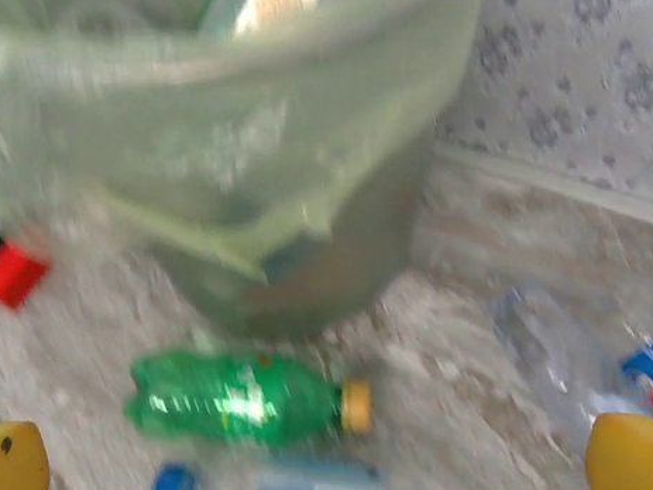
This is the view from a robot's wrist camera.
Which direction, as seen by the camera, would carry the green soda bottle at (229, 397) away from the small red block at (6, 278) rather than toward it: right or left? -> right
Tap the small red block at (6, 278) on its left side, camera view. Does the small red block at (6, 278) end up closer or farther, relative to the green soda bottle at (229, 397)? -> closer
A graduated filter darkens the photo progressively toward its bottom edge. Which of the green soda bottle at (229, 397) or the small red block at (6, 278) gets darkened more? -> the green soda bottle
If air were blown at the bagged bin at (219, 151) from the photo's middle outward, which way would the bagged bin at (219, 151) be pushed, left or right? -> left
